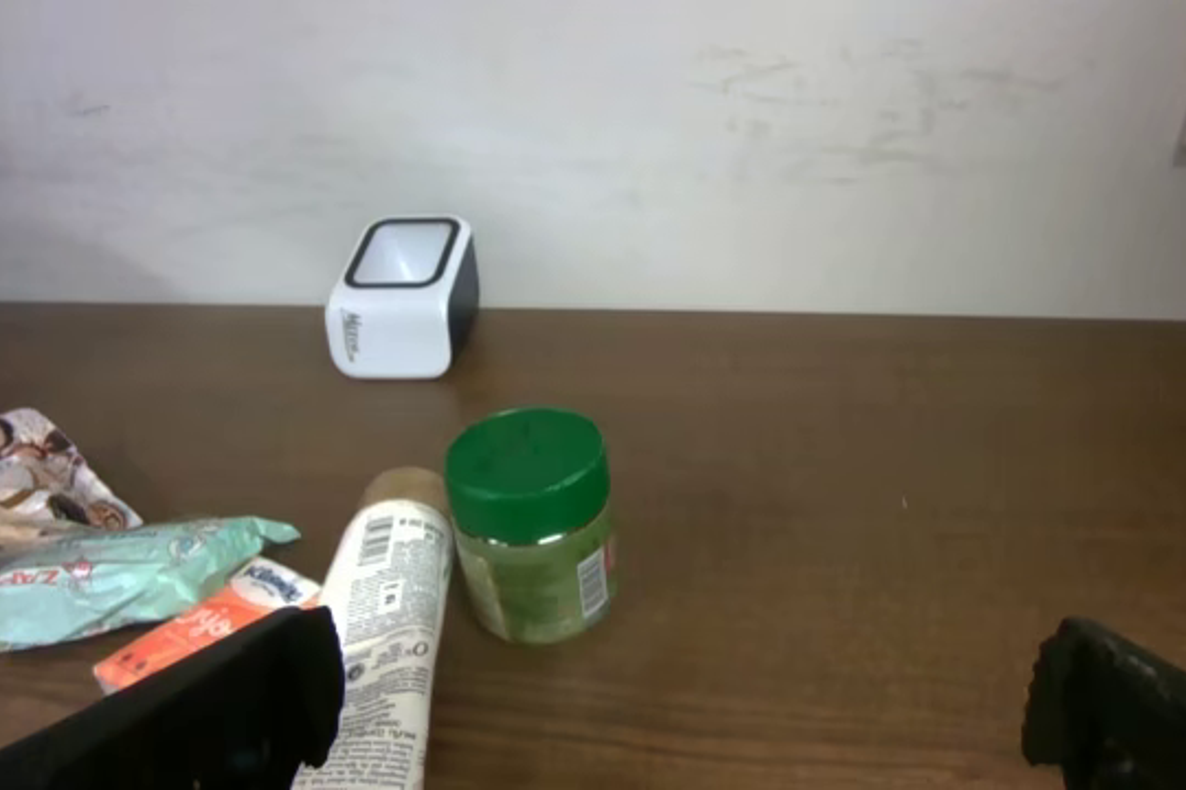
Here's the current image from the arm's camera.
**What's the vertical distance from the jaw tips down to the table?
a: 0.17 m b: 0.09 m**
a

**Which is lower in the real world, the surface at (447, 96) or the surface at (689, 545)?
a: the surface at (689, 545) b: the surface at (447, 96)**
a

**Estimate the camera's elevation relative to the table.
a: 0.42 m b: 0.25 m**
b

